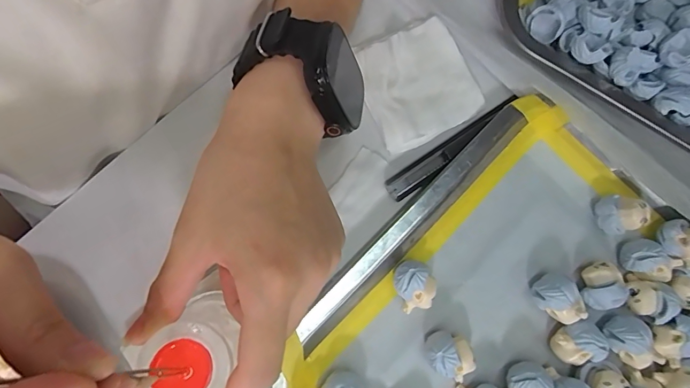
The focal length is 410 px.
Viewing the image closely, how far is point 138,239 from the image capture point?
0.253 m

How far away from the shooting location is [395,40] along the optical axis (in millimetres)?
273

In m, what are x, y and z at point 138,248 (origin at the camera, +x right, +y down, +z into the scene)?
(-0.125, 0.033, 0.252)

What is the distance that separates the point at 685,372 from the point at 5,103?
0.363 metres

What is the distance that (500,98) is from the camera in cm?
27.7

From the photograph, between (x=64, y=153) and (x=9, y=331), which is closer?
(x=9, y=331)

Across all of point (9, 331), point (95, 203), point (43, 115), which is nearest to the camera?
point (9, 331)

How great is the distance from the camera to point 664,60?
268 millimetres

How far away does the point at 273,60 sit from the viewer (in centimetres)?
18.9

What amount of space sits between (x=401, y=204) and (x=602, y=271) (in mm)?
123

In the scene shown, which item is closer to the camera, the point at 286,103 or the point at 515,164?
the point at 286,103

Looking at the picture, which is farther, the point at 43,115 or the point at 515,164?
the point at 515,164

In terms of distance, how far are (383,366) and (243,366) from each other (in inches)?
4.19

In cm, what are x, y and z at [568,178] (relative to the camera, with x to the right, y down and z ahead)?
(14.7, -1.0, 27.3)

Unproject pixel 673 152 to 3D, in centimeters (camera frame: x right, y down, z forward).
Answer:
(21.3, -2.7, 26.8)

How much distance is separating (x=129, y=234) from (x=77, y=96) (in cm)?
9.7

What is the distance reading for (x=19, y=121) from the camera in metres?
0.176

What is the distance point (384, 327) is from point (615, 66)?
219 mm

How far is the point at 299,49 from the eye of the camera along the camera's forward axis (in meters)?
0.183

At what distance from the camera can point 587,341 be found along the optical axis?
0.754 feet

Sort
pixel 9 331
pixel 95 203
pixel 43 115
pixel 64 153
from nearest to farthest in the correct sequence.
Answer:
pixel 9 331
pixel 43 115
pixel 64 153
pixel 95 203

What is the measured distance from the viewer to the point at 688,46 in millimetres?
269

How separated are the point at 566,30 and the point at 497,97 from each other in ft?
0.208
